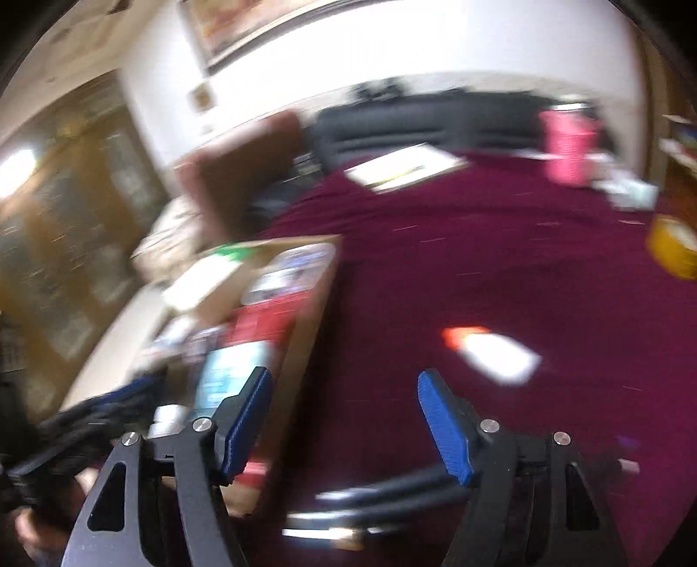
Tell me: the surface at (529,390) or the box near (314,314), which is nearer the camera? surface at (529,390)
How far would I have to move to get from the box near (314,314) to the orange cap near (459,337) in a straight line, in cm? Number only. 13.3
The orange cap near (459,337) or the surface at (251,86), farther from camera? surface at (251,86)
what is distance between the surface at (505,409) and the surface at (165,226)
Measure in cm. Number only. 279.1
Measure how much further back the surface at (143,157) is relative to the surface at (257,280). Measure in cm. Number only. 180.8
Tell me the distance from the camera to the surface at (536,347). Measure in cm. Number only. 18.8
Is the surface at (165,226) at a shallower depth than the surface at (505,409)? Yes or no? No.
